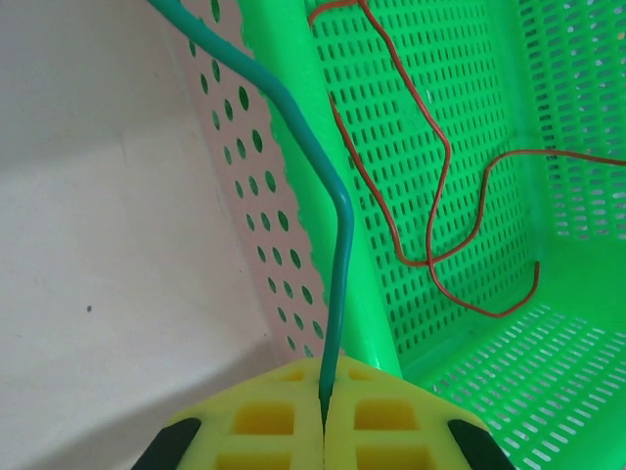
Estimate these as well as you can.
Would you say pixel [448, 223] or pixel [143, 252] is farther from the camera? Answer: pixel [448, 223]
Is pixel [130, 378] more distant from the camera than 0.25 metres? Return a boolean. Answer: False
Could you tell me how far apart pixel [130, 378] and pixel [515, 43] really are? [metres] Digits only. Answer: 0.305
